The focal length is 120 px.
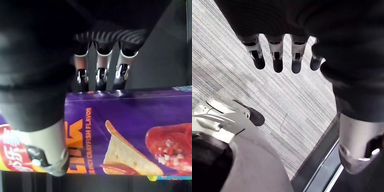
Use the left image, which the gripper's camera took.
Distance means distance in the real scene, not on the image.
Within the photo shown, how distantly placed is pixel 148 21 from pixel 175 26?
1.757ft

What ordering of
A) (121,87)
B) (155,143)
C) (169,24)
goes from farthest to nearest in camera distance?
(169,24), (121,87), (155,143)

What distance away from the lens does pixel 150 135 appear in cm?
8.7

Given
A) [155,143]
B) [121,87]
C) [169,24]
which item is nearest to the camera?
[155,143]

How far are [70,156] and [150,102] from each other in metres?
0.07

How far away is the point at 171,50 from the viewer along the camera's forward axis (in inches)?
18.92

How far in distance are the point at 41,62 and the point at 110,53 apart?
10.3 cm

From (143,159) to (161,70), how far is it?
18.18 inches

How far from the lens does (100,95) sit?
0.335 feet

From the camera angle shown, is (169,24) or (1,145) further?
(169,24)

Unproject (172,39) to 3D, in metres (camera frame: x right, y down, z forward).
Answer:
(0.282, -0.209, 0.480)

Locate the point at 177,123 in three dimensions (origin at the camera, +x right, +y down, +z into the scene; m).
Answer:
(0.056, 0.019, 0.088)

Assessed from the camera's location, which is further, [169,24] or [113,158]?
[169,24]

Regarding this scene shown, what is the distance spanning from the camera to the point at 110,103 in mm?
96

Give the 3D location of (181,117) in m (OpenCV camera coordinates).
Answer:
(0.059, 0.015, 0.089)

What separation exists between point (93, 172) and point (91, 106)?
0.172 feet

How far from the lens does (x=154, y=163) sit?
8.8cm

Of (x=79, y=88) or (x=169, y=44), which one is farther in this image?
(x=169, y=44)

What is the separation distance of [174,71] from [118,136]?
19.19 inches

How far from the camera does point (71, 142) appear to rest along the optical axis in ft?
0.29

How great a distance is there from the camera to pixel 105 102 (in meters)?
0.10

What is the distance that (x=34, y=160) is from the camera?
0.07 m

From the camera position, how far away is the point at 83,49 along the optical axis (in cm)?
12.4
